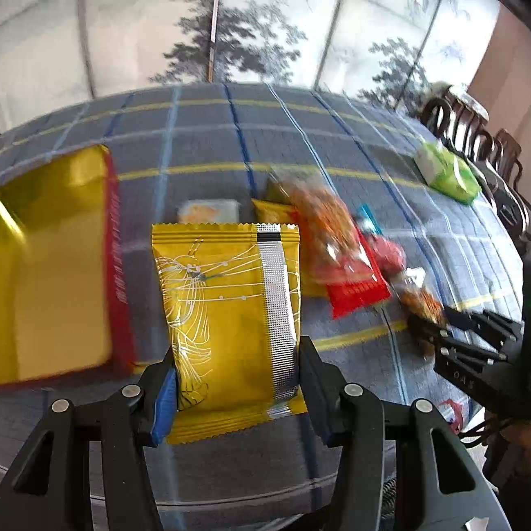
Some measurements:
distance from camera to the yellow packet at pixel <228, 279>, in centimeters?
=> approx. 10.7 centimeters
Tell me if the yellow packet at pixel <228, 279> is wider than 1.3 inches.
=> yes
